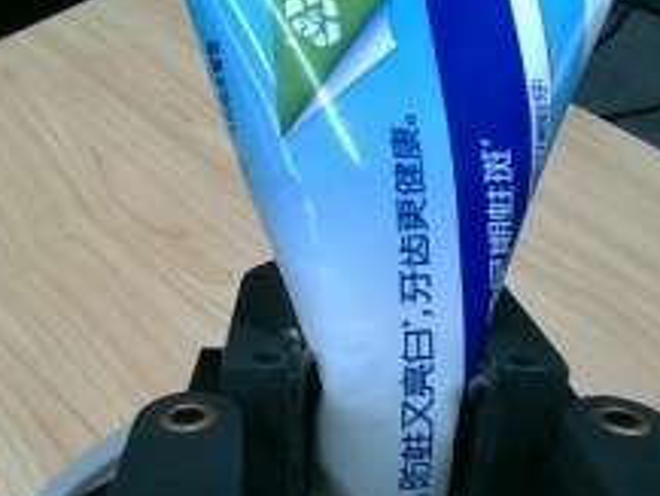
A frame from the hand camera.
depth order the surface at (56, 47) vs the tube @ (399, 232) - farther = The surface at (56, 47).
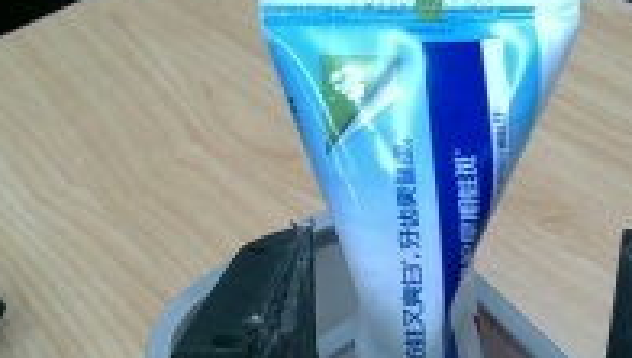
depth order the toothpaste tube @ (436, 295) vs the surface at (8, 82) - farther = The surface at (8, 82).
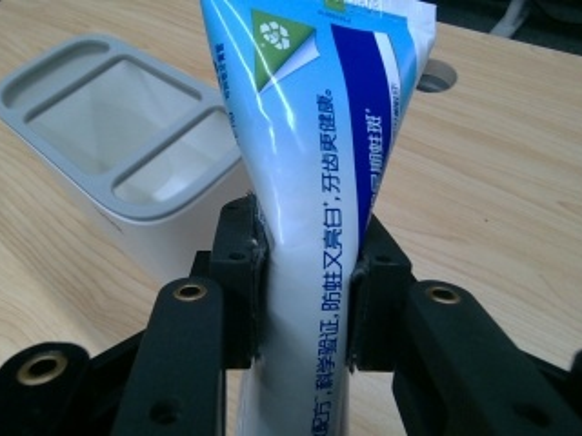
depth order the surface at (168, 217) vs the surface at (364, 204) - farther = The surface at (168, 217).
